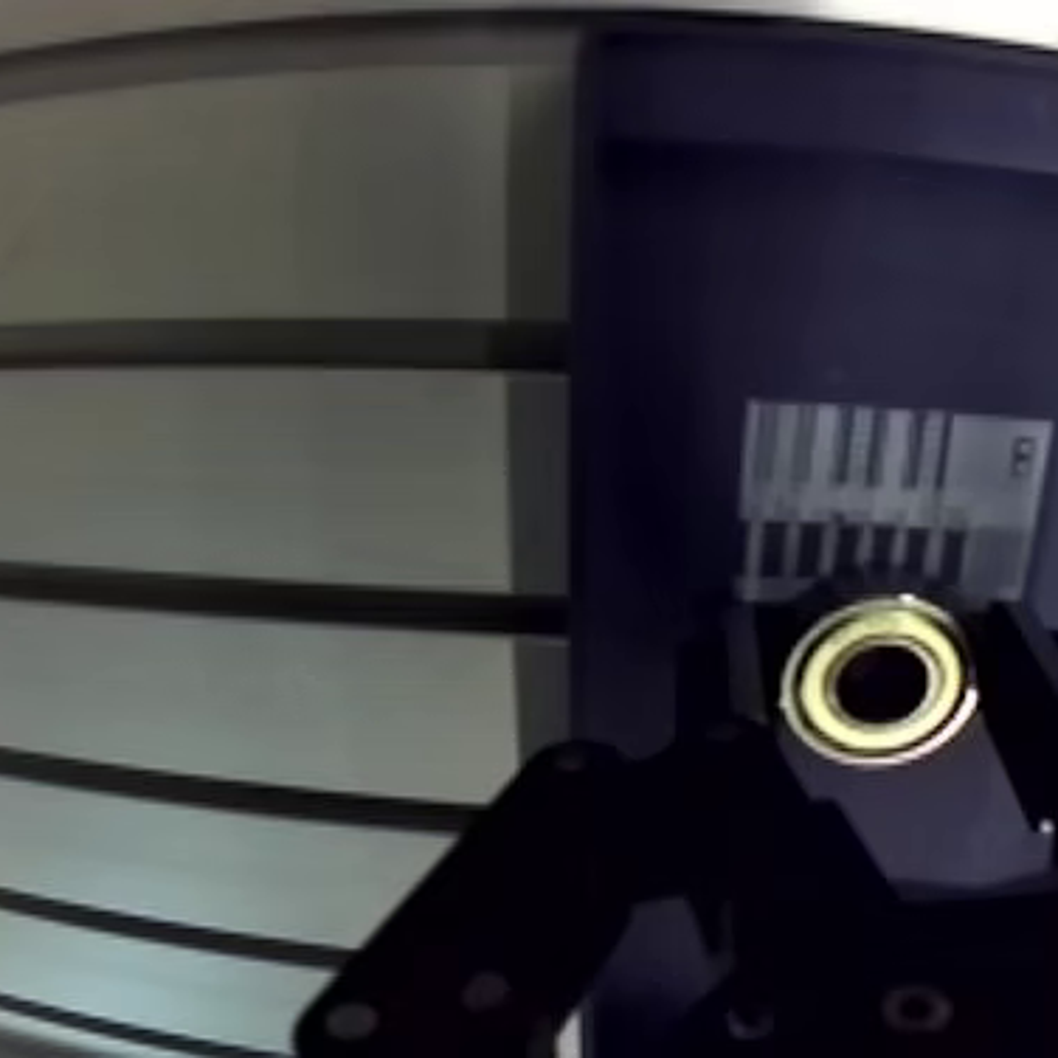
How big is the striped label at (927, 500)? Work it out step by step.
Physical size ~ 5.0 cm
Opposite edges: (741, 500), (1039, 500)
Apparent size = 1039 - 741 = 298 px
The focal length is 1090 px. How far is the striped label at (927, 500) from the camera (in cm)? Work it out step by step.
Depth = focal length * physical size / apparent size = 1090 * 5.0 / 298 = 18.3 cm
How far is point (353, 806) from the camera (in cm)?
21.8
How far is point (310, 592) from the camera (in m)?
0.197
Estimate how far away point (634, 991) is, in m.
0.223
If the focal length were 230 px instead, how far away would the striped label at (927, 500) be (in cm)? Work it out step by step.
Depth = focal length * physical size / apparent size = 230 * 5.0 / 298 = 3.9 cm
